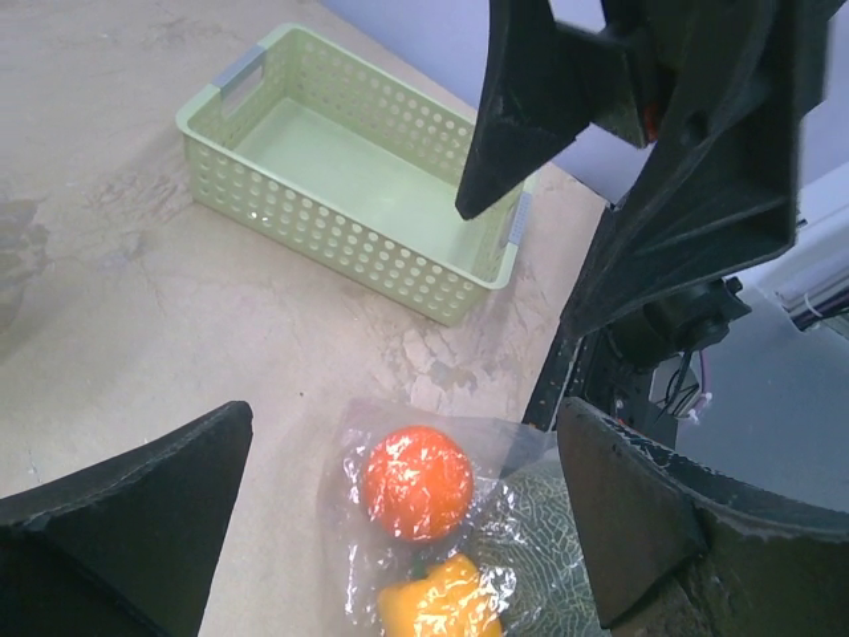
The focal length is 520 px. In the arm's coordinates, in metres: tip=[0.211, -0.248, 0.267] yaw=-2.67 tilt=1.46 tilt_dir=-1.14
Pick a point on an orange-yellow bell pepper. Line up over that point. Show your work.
Orange-yellow bell pepper: pixel (443, 604)
Spot straight below the gripper: (281, 566)
Error right in the image: about 0.089 m
Error up in the image: about -0.026 m
Image right, in the arm's axes = (cos(yaw), sin(yaw)) = (cos(-2.67), sin(-2.67)) = (-0.891, -0.454)
Image up, in the arm's axes = (-sin(yaw), cos(yaw)) = (0.454, -0.891)
Move = error right * image right + error up * image up = 0.089 * (-0.891, -0.454) + (-0.026) * (0.454, -0.891) = (-0.091, -0.017) m
Goal = tip + move = (0.211, -0.248) + (-0.091, -0.017) = (0.120, -0.265) m
Distance to move = sqrt((-0.091)^2 + (-0.017)^2) = 0.093 m
Already lined up (within 0.02 m)? 0.093 >= 0.02, so no
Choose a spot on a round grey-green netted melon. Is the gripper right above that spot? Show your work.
Round grey-green netted melon: pixel (523, 547)
Spot straight below the gripper: (281, 566)
Error right in the image: about 0.132 m
Error up in the image: about 0.004 m
Image right, in the arm's axes = (cos(yaw), sin(yaw)) = (cos(-2.67), sin(-2.67)) = (-0.891, -0.454)
Image up, in the arm's axes = (-sin(yaw), cos(yaw)) = (0.454, -0.891)
Move = error right * image right + error up * image up = 0.132 * (-0.891, -0.454) + 0.004 * (0.454, -0.891) = (-0.116, -0.063) m
Goal = tip + move = (0.211, -0.248) + (-0.116, -0.063) = (0.095, -0.311) m
Distance to move = sqrt((-0.116)^2 + (-0.063)^2) = 0.132 m
Lined up (within 0.02 m)? 0.132 >= 0.02, so no
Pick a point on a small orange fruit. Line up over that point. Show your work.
Small orange fruit: pixel (417, 483)
Spot straight below the gripper: (281, 566)
Error right in the image: about 0.068 m
Error up in the image: about 0.041 m
Image right, in the arm's axes = (cos(yaw), sin(yaw)) = (cos(-2.67), sin(-2.67)) = (-0.891, -0.454)
Image up, in the arm's axes = (-sin(yaw), cos(yaw)) = (0.454, -0.891)
Move = error right * image right + error up * image up = 0.068 * (-0.891, -0.454) + 0.041 * (0.454, -0.891) = (-0.042, -0.067) m
Goal = tip + move = (0.211, -0.248) + (-0.042, -0.067) = (0.169, -0.315) m
Distance to move = sqrt((-0.042)^2 + (-0.067)^2) = 0.079 m
Already lined up (within 0.02 m)? 0.079 >= 0.02, so no
